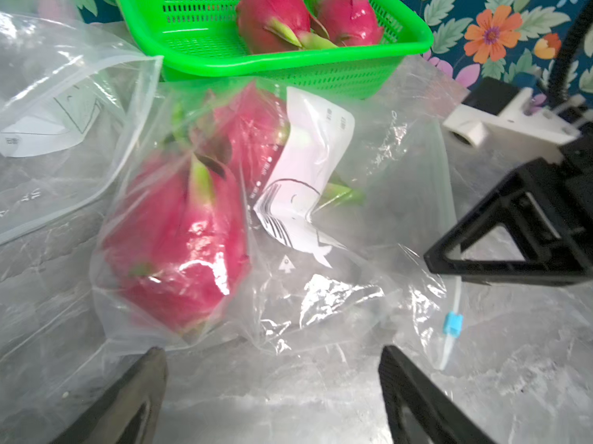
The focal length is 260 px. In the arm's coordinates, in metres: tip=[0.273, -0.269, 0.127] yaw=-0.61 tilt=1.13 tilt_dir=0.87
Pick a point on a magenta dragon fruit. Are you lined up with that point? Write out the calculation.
Magenta dragon fruit: at (274, 18)
Going straight down, the gripper lands at: (247, 390)
Error right in the image ≈ -0.002 m
Error up in the image ≈ 0.364 m
Image right, in the arm's axes = (cos(yaw), sin(yaw)) = (cos(-0.61), sin(-0.61)) = (0.820, -0.573)
Image up, in the arm's axes = (-sin(yaw), cos(yaw)) = (0.573, 0.820)
Move = error right × image right + error up × image up = -0.002 × (0.820, -0.573) + 0.364 × (0.573, 0.820) = (0.207, 0.300) m
Goal = tip + move = (0.273, -0.269) + (0.207, 0.300) = (0.480, 0.031) m
Length of the move = √(0.207² + 0.300²) = 0.364 m
Lined up (within 0.02 m)? 0.364 ≥ 0.02, so no
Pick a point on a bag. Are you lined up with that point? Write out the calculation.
Bag: at (38, 154)
Going straight down, the gripper lands at: (247, 390)
Error right in the image ≈ -0.212 m
Error up in the image ≈ 0.172 m
Image right, in the arm's axes = (cos(yaw), sin(yaw)) = (cos(-0.61), sin(-0.61)) = (0.820, -0.573)
Image up, in the arm's axes = (-sin(yaw), cos(yaw)) = (0.573, 0.820)
Move = error right × image right + error up × image up = -0.212 × (0.820, -0.573) + 0.172 × (0.573, 0.820) = (-0.075, 0.263) m
Goal = tip + move = (0.273, -0.269) + (-0.075, 0.263) = (0.198, -0.006) m
Length of the move = √((-0.075)² + 0.263²) = 0.273 m
Lined up (within 0.02 m)? 0.273 ≥ 0.02, so no
